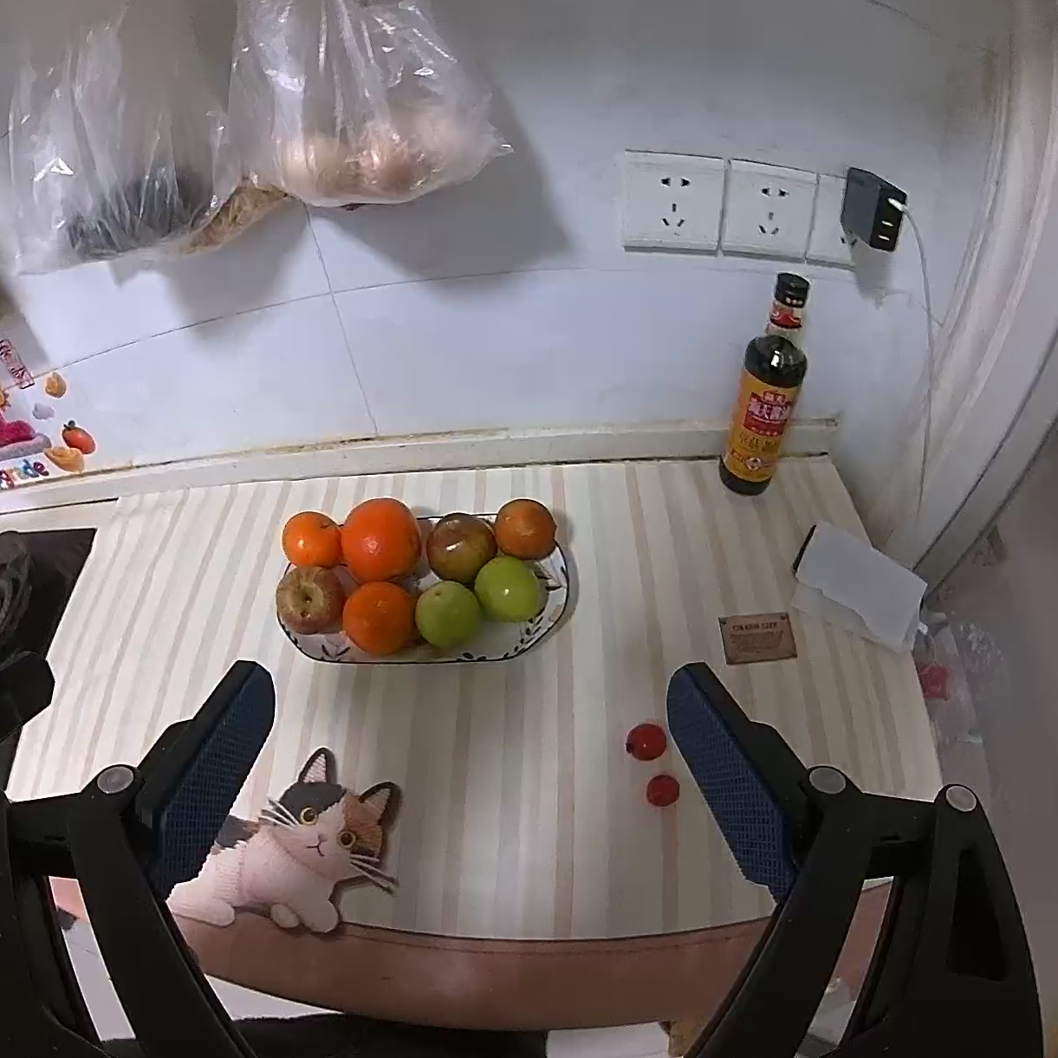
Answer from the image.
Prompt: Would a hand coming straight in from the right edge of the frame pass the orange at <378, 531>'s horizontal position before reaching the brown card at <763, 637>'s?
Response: No

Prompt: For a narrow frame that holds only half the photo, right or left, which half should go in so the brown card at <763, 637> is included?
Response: Right

